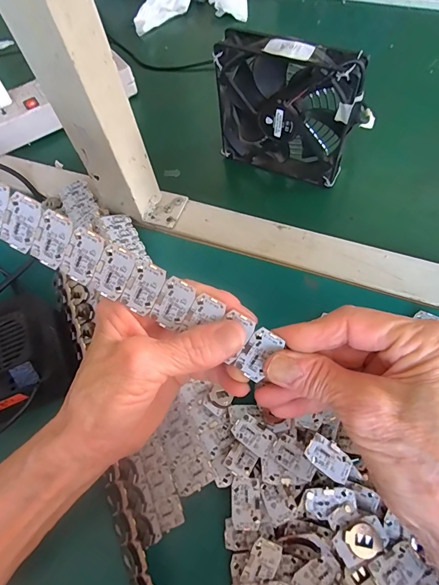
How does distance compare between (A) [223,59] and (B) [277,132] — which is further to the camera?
(B) [277,132]

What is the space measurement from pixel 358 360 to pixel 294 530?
114 mm

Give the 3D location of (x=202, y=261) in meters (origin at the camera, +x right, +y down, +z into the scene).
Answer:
(-0.015, -0.028, 0.333)

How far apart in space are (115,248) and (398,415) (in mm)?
152

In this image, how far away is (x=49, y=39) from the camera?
21.4 centimetres

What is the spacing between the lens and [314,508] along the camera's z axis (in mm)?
222

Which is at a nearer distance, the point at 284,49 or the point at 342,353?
the point at 342,353

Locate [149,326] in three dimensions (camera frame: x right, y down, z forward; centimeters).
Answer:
(-3.9, 1.9, 20.3)

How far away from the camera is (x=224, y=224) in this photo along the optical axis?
0.348m

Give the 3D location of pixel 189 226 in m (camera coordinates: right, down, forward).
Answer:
(-0.028, -0.064, 0.351)

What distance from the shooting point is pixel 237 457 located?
0.783ft

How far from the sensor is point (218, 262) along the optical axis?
330 millimetres

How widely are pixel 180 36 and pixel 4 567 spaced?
0.632 metres

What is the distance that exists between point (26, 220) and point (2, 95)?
31.6 cm

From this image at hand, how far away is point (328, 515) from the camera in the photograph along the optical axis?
0.714ft

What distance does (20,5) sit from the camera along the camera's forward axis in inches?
7.99

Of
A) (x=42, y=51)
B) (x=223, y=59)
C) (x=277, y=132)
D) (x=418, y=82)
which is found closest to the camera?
(x=42, y=51)

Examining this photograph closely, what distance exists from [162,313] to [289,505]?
0.472ft

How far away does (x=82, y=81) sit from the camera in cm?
23.2

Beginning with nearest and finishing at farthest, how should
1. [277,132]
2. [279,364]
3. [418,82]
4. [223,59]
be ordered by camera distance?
[279,364] < [223,59] < [277,132] < [418,82]

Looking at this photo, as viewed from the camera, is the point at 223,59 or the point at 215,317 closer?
the point at 215,317

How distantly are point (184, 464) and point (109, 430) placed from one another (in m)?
0.080

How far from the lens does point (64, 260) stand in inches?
7.65
